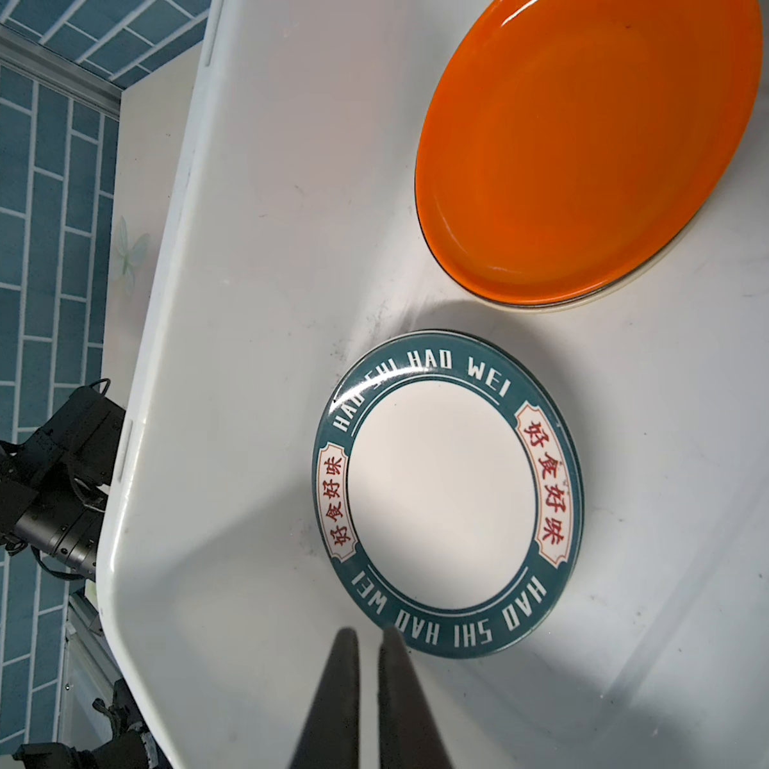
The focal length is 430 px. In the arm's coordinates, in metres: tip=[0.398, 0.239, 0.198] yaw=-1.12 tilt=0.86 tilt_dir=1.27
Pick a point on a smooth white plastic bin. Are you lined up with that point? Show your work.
Smooth white plastic bin: at (754, 631)
Going straight down, the gripper lands at: (560, 529)
Error right in the picture ≈ 0.072 m
Error up in the picture ≈ -0.034 m
Picture right, in the arm's axes = (cos(yaw), sin(yaw)) = (cos(-1.12), sin(-1.12)) = (0.436, -0.900)
Picture up, in the arm's axes = (-sin(yaw), cos(yaw)) = (0.900, 0.436)
Move = error right × picture right + error up × picture up = 0.072 × (0.436, -0.900) + (-0.034) × (0.900, 0.436) = (0.001, -0.080) m
New position = tip + move = (0.398, 0.239) + (0.001, -0.080) = (0.399, 0.159) m
Length of the move = √(0.001² + (-0.080)²) = 0.080 m
Lined up (within 0.02 m)? 0.080 ≥ 0.02, so no
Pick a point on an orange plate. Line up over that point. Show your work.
Orange plate: at (591, 107)
Going straight down, the gripper lands at: (560, 529)
Error right in the picture ≈ 0.024 m
Error up in the picture ≈ 0.187 m
Picture right, in the arm's axes = (cos(yaw), sin(yaw)) = (cos(-1.12), sin(-1.12)) = (0.436, -0.900)
Picture up, in the arm's axes = (-sin(yaw), cos(yaw)) = (0.900, 0.436)
Move = error right × picture right + error up × picture up = 0.024 × (0.436, -0.900) + 0.187 × (0.900, 0.436) = (0.179, 0.060) m
New position = tip + move = (0.398, 0.239) + (0.179, 0.060) = (0.577, 0.299) m
Length of the move = √(0.179² + 0.060²) = 0.189 m
Lined up to begin with (within 0.02 m)? 0.189 ≥ 0.02, so no
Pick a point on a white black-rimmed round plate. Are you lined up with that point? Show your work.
White black-rimmed round plate: at (446, 473)
Going straight down, the gripper lands at: (560, 529)
Error right in the picture ≈ -0.072 m
Error up in the picture ≈ 0.021 m
Picture right, in the arm's axes = (cos(yaw), sin(yaw)) = (cos(-1.12), sin(-1.12)) = (0.436, -0.900)
Picture up, in the arm's axes = (-sin(yaw), cos(yaw)) = (0.900, 0.436)
Move = error right × picture right + error up × picture up = -0.072 × (0.436, -0.900) + 0.021 × (0.900, 0.436) = (-0.012, 0.074) m
New position = tip + move = (0.398, 0.239) + (-0.012, 0.074) = (0.386, 0.313) m
Length of the move = √((-0.012)² + 0.074²) = 0.075 m
Lined up (within 0.02 m)? 0.075 ≥ 0.02, so no
